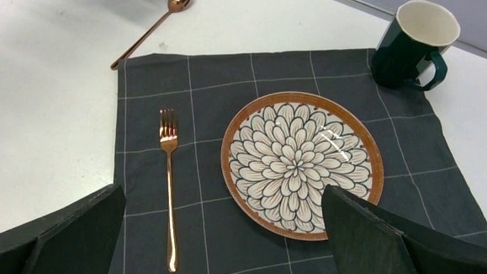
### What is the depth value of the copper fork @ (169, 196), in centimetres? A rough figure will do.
42

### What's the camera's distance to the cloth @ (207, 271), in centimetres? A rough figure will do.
38

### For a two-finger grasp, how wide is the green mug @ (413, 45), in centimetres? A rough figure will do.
8

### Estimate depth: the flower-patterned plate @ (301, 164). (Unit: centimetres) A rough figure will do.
44

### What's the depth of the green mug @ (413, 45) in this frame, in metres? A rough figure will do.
0.43

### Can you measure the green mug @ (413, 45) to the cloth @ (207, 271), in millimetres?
385

